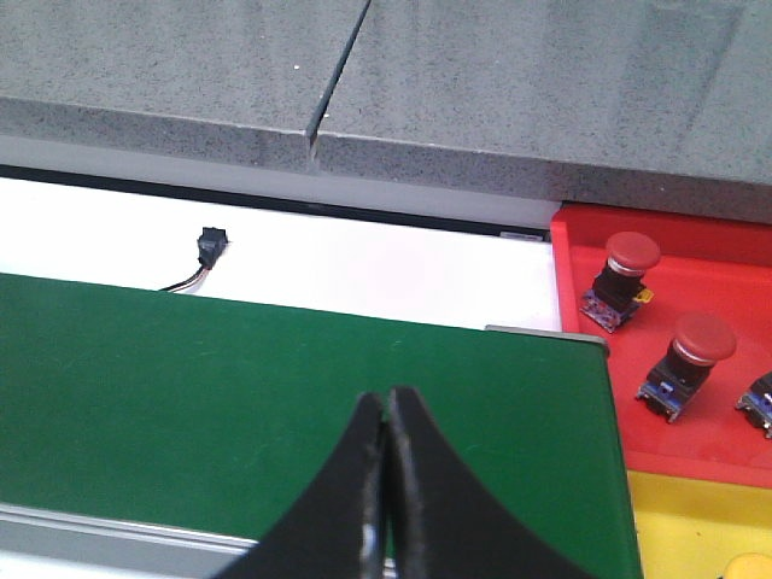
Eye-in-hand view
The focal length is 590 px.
What do the fingertips have to move, sideways, up/down and forward/back, to reach the yellow tray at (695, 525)? [inches]
Answer: right by 7.4; down by 7.9; forward by 7.7
